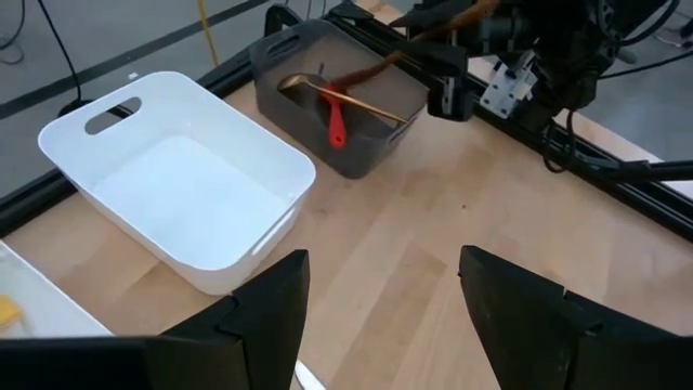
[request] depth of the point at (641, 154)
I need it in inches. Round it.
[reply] 24 in
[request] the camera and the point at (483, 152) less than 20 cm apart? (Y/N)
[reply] N
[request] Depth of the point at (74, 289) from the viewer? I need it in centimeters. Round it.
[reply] 29 cm
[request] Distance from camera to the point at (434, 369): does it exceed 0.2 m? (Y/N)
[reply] Y
